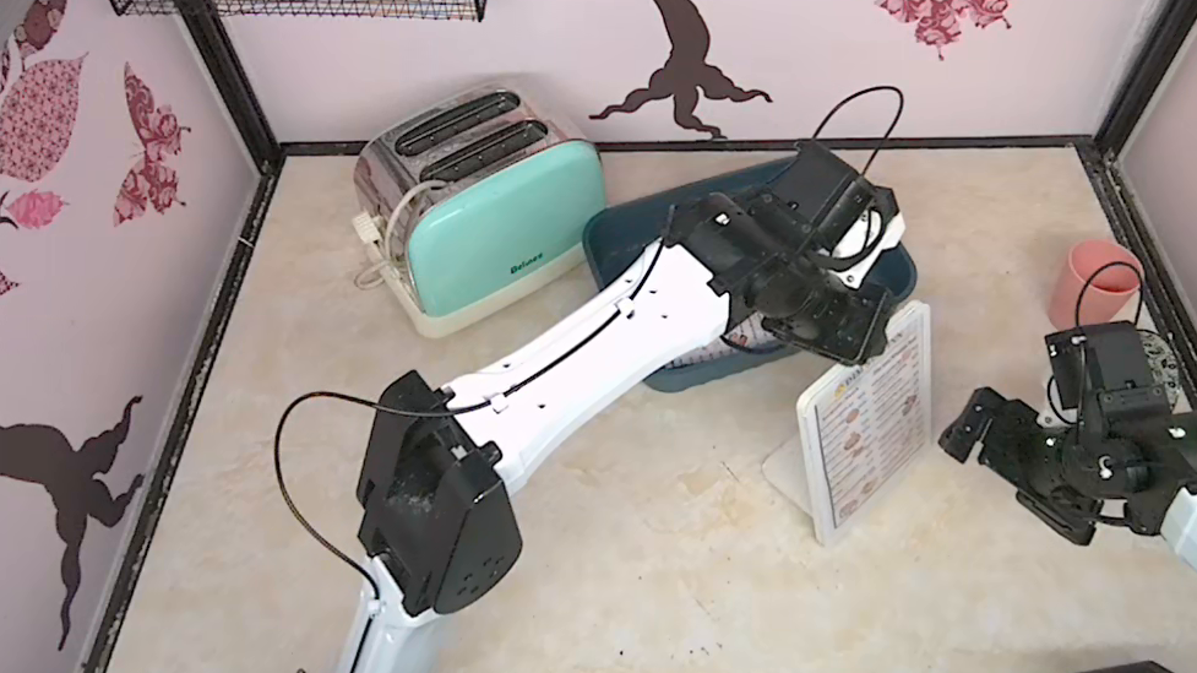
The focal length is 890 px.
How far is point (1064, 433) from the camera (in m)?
0.696
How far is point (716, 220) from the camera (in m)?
0.588
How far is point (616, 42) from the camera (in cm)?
117.5
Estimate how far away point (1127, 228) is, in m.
1.202
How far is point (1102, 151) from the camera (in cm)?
126.0
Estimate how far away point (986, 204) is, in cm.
118.7
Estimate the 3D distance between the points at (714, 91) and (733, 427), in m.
0.479
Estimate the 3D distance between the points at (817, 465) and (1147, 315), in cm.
52.4
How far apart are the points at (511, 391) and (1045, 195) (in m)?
0.906
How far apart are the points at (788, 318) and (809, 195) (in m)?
0.104
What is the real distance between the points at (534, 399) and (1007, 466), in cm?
43.0
